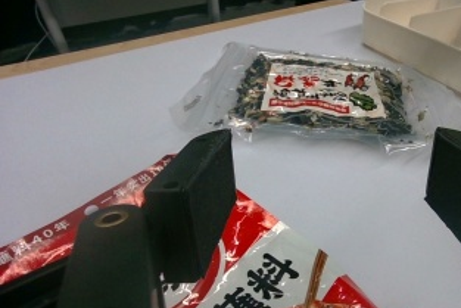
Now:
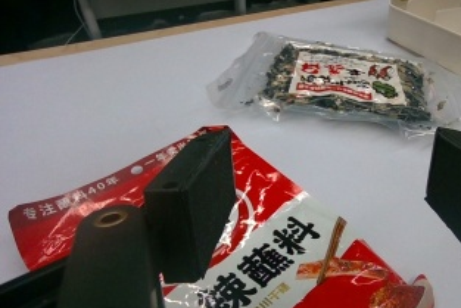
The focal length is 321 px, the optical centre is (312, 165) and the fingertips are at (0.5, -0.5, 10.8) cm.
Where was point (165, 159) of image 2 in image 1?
[125, 194]
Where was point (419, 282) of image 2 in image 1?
out of view
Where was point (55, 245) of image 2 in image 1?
out of view
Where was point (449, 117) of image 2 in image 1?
[430, 128]
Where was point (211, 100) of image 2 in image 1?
[176, 123]
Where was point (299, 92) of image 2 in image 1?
[272, 108]
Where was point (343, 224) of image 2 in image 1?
[324, 258]
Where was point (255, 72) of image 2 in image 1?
[225, 88]
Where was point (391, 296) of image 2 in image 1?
out of view
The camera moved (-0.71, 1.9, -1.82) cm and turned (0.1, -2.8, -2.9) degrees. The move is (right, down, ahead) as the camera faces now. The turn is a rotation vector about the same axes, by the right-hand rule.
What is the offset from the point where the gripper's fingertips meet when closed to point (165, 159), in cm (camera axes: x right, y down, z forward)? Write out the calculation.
Match in image 1: (125, 194)
Lens distortion: small
With the camera's turn undone = (125, 194) rotated by (-0.1, 2.8, 2.9) degrees = (144, 185)
Parallax in y = 185 - 159 = 26 px
Pixels from centre = 185 - 165 = 20 px
Depth = (focal length * move down - pixels from centre * move ahead) / parallax = (321 * 1.9 - 20 * (-1.82)) / 26 = (609.9 - (-36.4)) / 26 = 646.3 / 26 = 24.9 cm
Right of the camera = (x - centre x) * depth / focal length = (165 - 312) * 24.9 / 321 = -11.4 cm
Down from the camera = (y - centre y) * depth / focal length = (159 - 165) * 24.9 / 321 = -0.5 cm
From the fingertips = (right, down, depth) - fingertips = (-11.4, -0.5, 24.9) - (0.5, -0.5, 10.8) = (-11.9, 0.0, 14.1) cm
If I closed now, would that point be between the fingertips? no
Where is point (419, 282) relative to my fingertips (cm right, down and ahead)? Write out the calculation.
Match in image 1: out of view, so can't triangulate
Depth: about 18.8 cm
Right of the camera = (x - centre x) * depth / focal length = (419 - 312) * 18.8 / 321 = 6.3 cm
Down from the camera = (y - centre y) * depth / focal length = (282 - 165) * 18.8 / 321 = 6.9 cm
From the fingertips = (right, down, depth) - fingertips = (6.3, 6.9, 18.8) - (0.5, -0.5, 10.8) = (5.8, 7.4, 8.0) cm
If I closed now, would that point be between the fingertips? no
